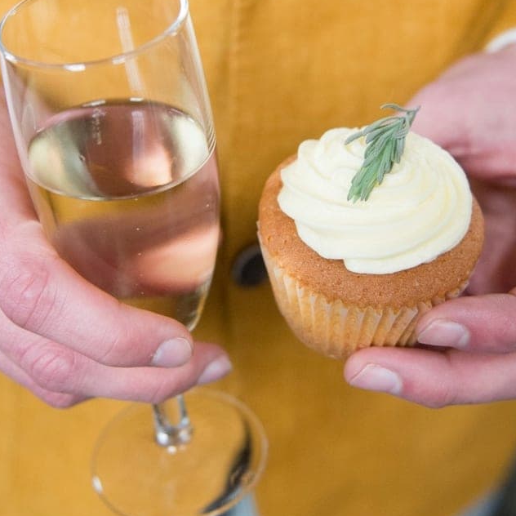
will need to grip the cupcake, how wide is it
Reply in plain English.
Approximately 7.0 centimetres.
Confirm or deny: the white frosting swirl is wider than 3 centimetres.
Yes
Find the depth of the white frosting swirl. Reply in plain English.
44.7 centimetres or so.
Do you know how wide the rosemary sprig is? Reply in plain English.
Something like 1.7 centimetres.
